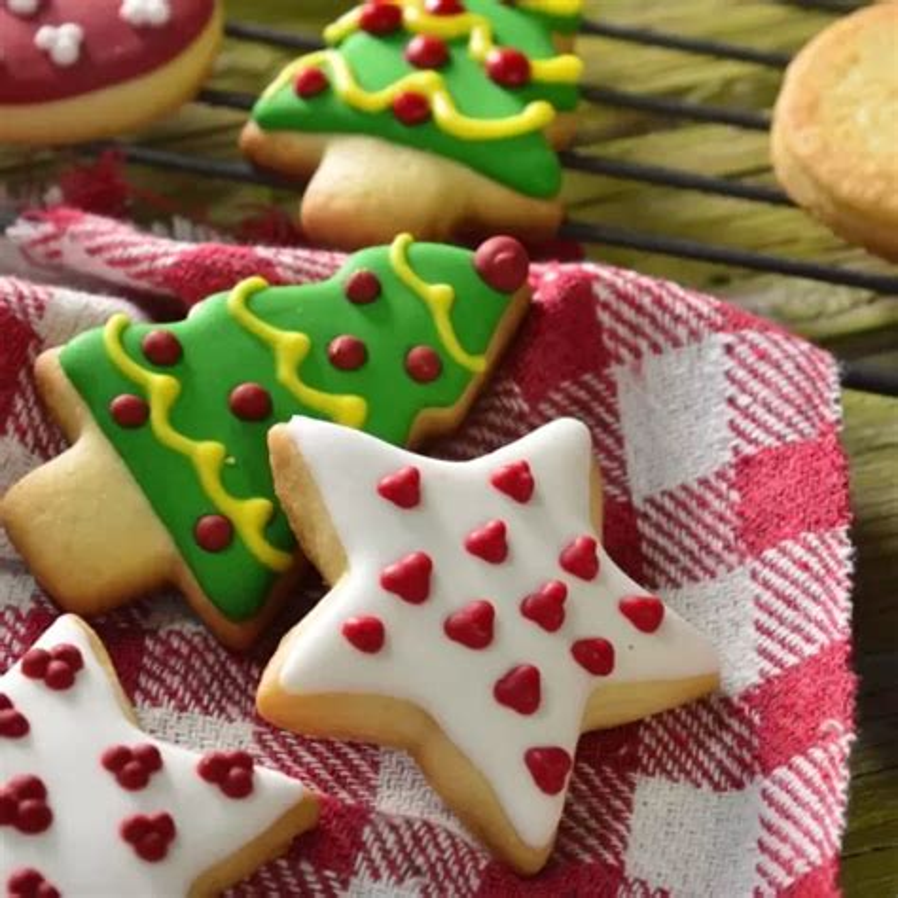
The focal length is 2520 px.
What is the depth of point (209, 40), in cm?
48.5
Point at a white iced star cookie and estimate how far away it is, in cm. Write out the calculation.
Position in the image: (470, 620)
Opposite edges: (269, 438), (607, 726)
Size in pixels = √((607 − 269)² + (726 − 438)²) = 444 px
Actual size ≈ 7.0 cm
Depth = focal length × actual size ÷ size in pixels = 2520 × 7.0 ÷ 444 = 39.7 cm
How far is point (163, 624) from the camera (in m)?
0.42
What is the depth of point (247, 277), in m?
0.44
